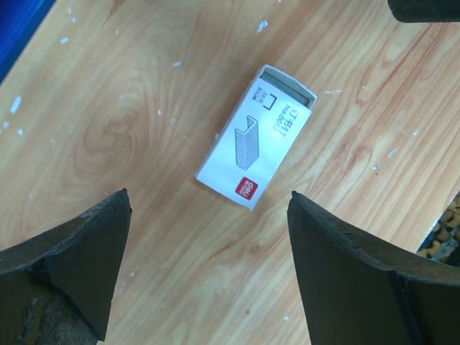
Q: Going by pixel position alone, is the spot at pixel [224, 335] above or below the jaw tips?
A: below
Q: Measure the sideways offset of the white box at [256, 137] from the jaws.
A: right by 2.1 centimetres
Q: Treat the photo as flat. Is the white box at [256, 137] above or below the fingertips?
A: above
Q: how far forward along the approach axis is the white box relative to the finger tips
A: 2.4 centimetres
